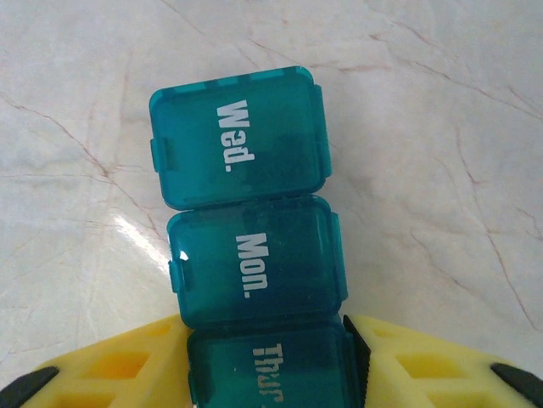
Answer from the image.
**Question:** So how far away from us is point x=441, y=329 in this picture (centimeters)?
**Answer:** About 9.7 cm

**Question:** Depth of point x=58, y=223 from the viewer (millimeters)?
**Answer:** About 105 mm

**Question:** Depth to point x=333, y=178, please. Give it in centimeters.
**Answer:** About 9.7 cm

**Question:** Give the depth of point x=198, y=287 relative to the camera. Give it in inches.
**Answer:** About 3.1 in

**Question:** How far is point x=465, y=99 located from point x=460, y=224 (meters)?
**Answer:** About 0.035 m

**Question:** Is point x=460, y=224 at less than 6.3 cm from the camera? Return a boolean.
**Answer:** False

